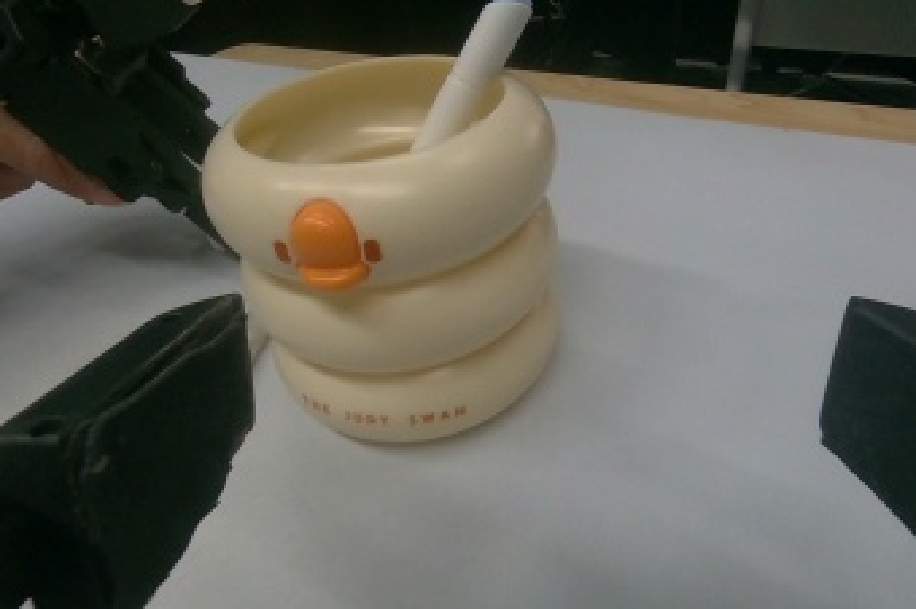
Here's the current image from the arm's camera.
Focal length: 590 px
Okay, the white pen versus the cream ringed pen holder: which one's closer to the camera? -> The cream ringed pen holder.
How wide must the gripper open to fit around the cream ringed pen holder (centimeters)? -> Approximately 9.0 centimeters.
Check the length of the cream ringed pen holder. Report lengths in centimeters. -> Approximately 12.7 centimeters.
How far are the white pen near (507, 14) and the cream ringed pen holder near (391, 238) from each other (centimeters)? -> Approximately 7.5 centimeters.
